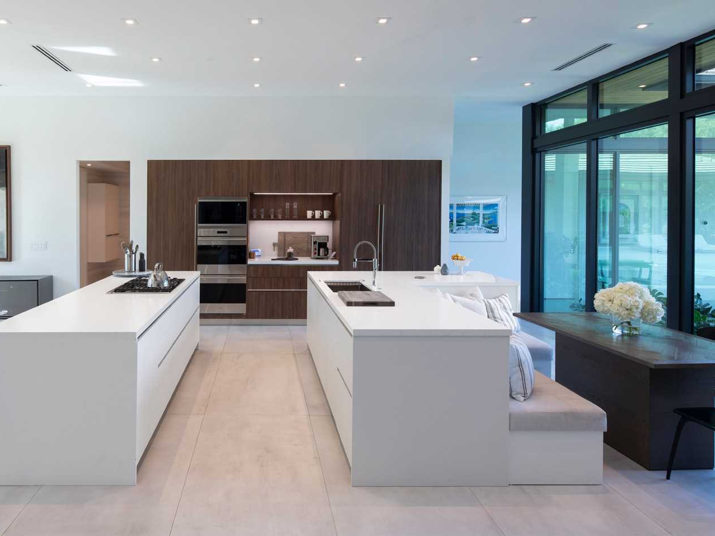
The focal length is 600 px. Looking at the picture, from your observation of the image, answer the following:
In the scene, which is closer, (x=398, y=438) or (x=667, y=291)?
(x=398, y=438)

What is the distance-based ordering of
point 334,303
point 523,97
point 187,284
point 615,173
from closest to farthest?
point 334,303
point 187,284
point 615,173
point 523,97

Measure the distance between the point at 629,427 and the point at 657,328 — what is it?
789 millimetres

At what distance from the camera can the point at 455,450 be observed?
305 centimetres

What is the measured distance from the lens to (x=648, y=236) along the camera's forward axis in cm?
597

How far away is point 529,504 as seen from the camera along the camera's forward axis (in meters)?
2.89

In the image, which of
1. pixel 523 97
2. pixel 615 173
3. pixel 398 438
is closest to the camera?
pixel 398 438

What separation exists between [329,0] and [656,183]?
3.56 m

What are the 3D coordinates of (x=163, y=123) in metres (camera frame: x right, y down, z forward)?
(-2.59, -1.93, 7.81)

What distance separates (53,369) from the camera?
2.86 m

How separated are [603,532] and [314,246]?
600 cm

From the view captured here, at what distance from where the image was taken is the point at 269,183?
7812mm

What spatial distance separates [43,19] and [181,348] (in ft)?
9.45

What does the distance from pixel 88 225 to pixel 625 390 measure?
29.9ft

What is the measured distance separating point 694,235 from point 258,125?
521 cm

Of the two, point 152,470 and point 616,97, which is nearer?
point 152,470

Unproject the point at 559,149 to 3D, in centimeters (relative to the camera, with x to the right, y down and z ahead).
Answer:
(252, -149, 764)

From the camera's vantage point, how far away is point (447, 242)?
808 centimetres

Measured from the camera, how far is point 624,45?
18.3ft

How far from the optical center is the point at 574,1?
447 centimetres

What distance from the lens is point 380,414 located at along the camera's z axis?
2994 mm

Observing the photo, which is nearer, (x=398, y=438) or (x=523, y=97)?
(x=398, y=438)

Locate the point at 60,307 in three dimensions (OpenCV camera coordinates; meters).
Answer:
(-1.88, 0.25, 3.66)
